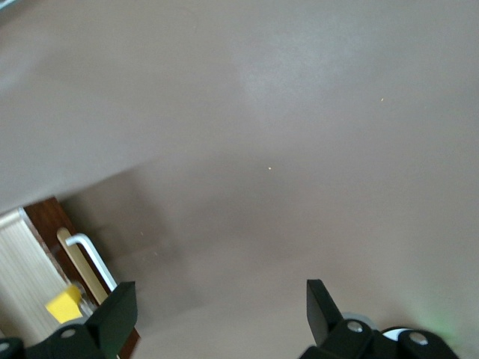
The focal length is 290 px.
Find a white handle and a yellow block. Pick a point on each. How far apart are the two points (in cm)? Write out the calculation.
White handle: pixel (78, 238), depth ~ 48.0 cm
Yellow block: pixel (63, 306), depth ~ 48.3 cm
Difference across the image ~ 11.7 cm
Depth difference = 48.3 - 48.0 = 0.3 cm
Total distance = sqrt(difference across the image**2 + depth difference**2) = sqrt(11.7**2 + 0.3**2) = 11.7 cm
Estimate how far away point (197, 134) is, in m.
0.570
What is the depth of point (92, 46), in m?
0.543
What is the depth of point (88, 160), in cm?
59.5
